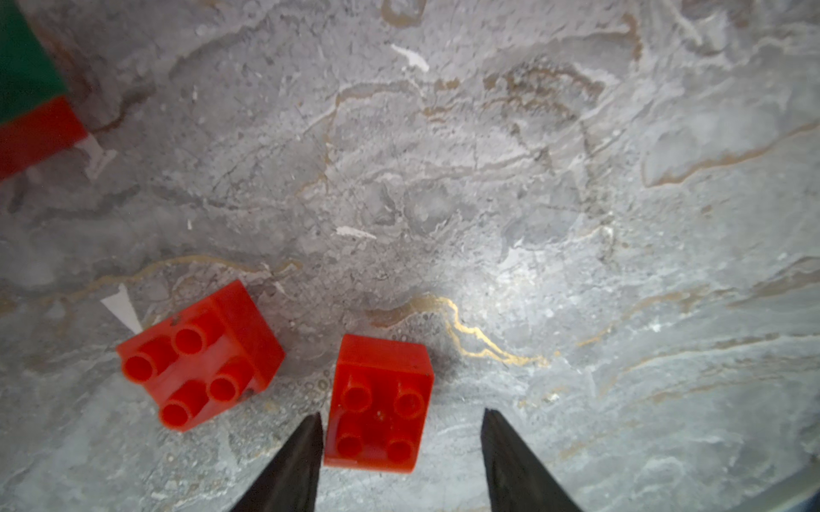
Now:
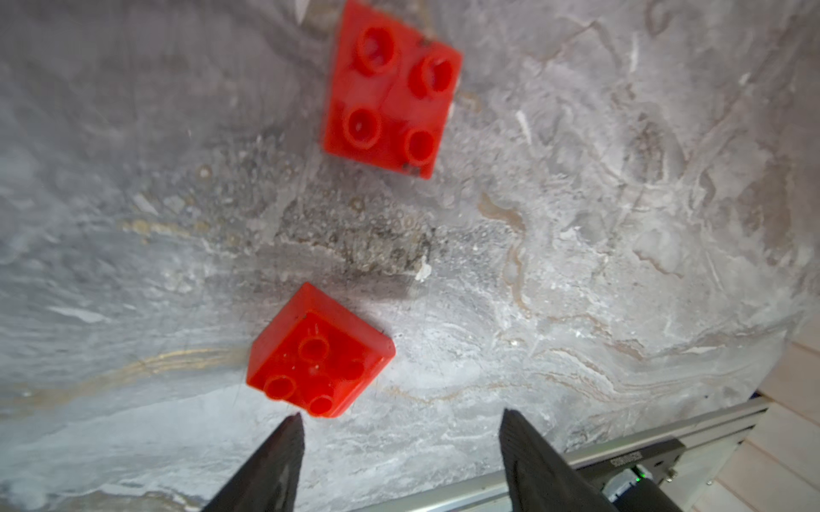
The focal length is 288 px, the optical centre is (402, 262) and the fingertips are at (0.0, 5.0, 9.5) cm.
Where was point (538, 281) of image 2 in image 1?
[520, 324]
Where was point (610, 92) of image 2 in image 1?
[420, 113]
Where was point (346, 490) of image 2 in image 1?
out of view
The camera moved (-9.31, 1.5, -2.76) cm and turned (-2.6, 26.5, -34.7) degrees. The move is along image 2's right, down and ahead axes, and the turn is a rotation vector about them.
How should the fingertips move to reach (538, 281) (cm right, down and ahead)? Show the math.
Same point in image 1: (520, 324)
Lens distortion: small
Without the rotation = (520, 324) rotated by (2.6, -26.5, 34.7) degrees = (339, 323)
Shift in x = 339 - 538 = -199 px
Pixels from centre = 339 - 402 = -63 px
Depth = (focal length * move right - pixels from centre * move ahead) / shift = (288 * (-9.31) - (-63) * (-2.76)) / (-199) = (-2681.28 - 173.88) / (-199) = -2855.16 / (-199) = 14.3 cm
Right of the camera = (x - centre x) * depth / focal length = (538 - 402) * 14.3 / 288 = 6.8 cm
Down from the camera = (y - centre y) * depth / focal length = (281 - 262) * 14.3 / 288 = 0.9 cm
Offset = (right, down, depth) - fingertips = (6.8, 0.9, 14.3) - (0.0, 5.0, 9.5) = (6.8, -4.1, 4.8) cm
Is that point where the fingertips would close? no
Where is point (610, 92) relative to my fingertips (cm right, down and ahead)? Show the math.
Same point in image 1: (420, 113)
Lens distortion: small
Without the rotation = (420, 113) rotated by (2.6, -26.5, 34.7) degrees = (381, 94)
Shift in x = 381 - 610 = -229 px
Pixels from centre = 381 - 402 = -21 px
Depth = (focal length * move right - pixels from centre * move ahead) / shift = (288 * (-9.31) - (-21) * (-2.76)) / (-229) = (-2681.28 - 57.96) / (-229) = -2739.24 / (-229) = 12.0 cm
Right of the camera ≈ 8.7 cm
Down from the camera ≈ -6.7 cm
Offset = (right, down, depth) - fingertips = (8.7, -6.7, 12.0) - (0.0, 5.0, 9.5) = (8.7, -11.7, 2.5) cm
Is that point where the fingertips would close? no
